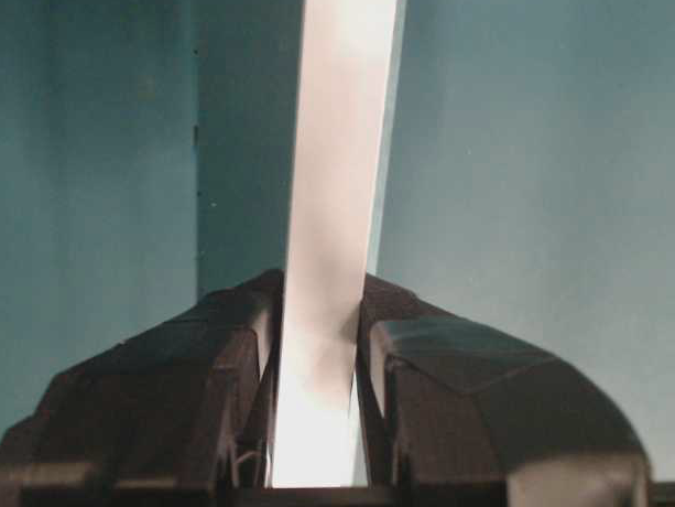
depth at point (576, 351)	9.5in.
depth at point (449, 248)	8.9in.
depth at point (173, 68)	7.9in.
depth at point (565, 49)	8.2in.
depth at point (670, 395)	9.5in.
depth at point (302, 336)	5.4in.
